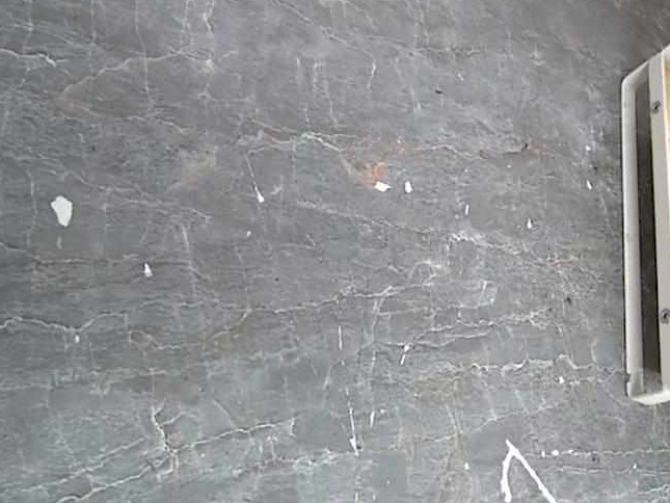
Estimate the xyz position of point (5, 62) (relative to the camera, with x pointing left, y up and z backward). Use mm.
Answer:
(113, 63, -284)

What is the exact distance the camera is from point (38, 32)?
29.2 cm

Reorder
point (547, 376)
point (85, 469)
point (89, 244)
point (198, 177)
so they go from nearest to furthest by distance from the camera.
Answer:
point (85, 469)
point (89, 244)
point (198, 177)
point (547, 376)

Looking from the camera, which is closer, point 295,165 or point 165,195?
point 165,195

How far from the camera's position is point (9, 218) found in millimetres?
266

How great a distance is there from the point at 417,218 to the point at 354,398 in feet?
0.284

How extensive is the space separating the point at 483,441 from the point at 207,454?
116mm

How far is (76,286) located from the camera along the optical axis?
0.265m

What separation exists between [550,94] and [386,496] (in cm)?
23.6

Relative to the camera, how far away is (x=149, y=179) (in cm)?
28.7

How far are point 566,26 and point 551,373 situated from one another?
0.708 ft

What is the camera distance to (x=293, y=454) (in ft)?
0.888

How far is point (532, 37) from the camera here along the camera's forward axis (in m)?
0.404

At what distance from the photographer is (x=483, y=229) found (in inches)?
13.40

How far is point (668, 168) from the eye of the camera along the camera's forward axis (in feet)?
1.170

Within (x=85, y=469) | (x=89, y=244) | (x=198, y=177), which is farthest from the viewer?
(x=198, y=177)

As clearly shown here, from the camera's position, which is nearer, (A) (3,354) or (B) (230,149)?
(A) (3,354)

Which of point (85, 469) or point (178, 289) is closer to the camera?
point (85, 469)

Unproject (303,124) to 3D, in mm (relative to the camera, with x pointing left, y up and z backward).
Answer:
(11, 53, -322)

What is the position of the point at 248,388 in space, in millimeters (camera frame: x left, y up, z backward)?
(29, -48, -273)

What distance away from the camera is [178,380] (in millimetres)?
266

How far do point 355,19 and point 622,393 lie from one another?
22.4 centimetres

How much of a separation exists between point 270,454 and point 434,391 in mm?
74
